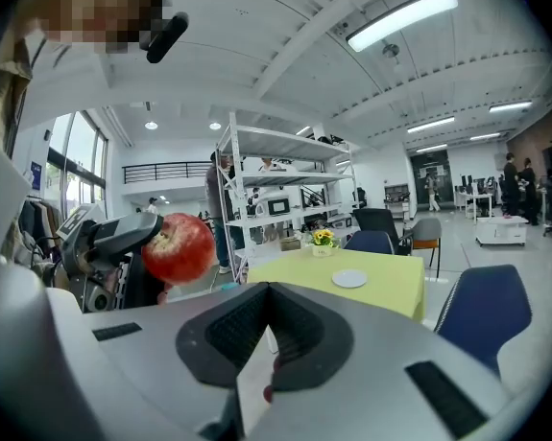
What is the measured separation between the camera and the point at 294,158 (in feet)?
7.26

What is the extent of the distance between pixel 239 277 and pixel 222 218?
79.2cm

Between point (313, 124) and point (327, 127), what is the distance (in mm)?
372

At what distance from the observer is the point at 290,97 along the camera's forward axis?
6.352ft

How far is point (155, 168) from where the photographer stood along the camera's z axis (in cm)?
507.2

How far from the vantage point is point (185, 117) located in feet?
13.53

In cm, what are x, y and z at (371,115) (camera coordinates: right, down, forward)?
(219.6, -233.8, 246.7)

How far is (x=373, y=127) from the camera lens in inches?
118.32

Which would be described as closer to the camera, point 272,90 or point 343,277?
point 343,277

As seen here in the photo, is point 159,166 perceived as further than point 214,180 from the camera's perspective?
Yes

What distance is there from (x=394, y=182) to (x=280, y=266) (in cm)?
553.8

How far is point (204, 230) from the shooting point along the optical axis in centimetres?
14.1

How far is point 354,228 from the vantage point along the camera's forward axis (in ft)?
7.16

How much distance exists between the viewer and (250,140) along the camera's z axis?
4.457 feet

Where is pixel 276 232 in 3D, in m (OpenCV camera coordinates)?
(0.001, 0.199, 2.380)

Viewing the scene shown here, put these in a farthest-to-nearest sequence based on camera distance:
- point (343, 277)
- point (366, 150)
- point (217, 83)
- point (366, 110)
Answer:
point (366, 150), point (366, 110), point (217, 83), point (343, 277)

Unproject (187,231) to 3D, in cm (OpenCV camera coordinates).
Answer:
(-8.5, 1.2, 12.5)

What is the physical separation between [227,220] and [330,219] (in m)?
1.65

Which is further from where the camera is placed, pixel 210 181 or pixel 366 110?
pixel 366 110

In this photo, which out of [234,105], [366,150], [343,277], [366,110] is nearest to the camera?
[343,277]

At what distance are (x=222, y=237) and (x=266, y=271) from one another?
1.26 metres

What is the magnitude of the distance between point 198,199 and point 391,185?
335.93 inches

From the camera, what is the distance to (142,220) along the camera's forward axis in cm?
10.4
